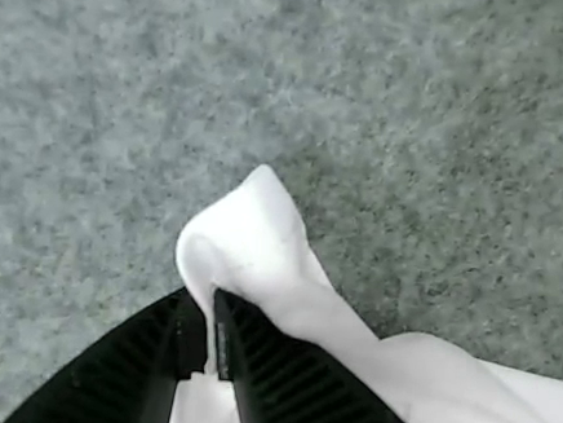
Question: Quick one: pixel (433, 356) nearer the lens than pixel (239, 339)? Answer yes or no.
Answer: no

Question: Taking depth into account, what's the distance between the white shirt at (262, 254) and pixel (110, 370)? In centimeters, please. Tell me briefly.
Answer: distance from the white shirt at (262, 254) to pixel (110, 370) is roughly 3.9 centimetres

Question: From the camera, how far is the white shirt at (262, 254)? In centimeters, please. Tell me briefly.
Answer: In camera coordinates, the white shirt at (262, 254) has a depth of 12.0 centimetres.

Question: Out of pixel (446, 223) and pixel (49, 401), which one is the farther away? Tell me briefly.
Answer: Of pixel (446, 223) and pixel (49, 401), the one with the larger depth is pixel (446, 223).

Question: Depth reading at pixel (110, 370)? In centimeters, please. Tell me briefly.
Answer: Pixel (110, 370) is at a depth of 9.5 centimetres.

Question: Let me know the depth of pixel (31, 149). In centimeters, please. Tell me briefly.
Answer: In this image, the depth of pixel (31, 149) is roughly 11.2 centimetres.

